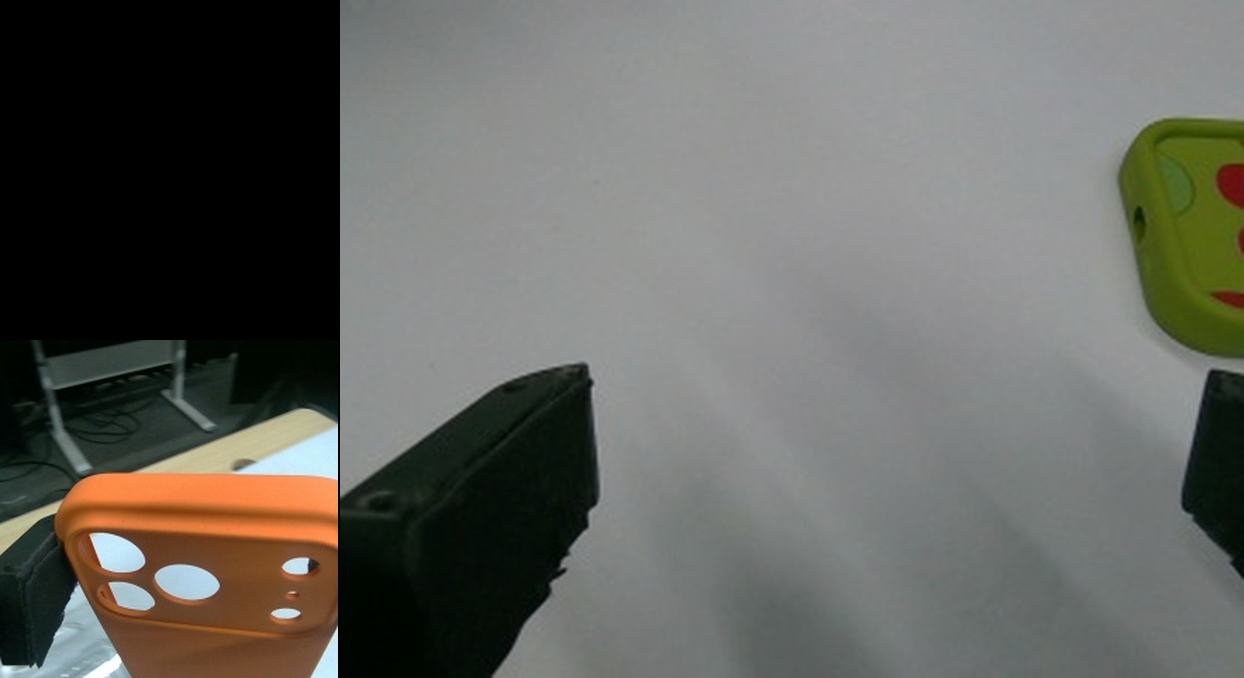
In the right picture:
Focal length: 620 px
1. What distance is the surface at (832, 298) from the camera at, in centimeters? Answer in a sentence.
The distance from the camera to the surface at (832, 298) is 15.9 cm.
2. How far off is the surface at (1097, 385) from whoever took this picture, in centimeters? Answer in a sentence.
Measured from the camera, the surface at (1097, 385) is 13.8 cm away.
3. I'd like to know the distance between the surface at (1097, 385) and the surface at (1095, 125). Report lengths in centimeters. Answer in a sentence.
The direct distance between the surface at (1097, 385) and the surface at (1095, 125) works out to 9.7 cm.
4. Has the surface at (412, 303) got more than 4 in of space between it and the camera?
yes
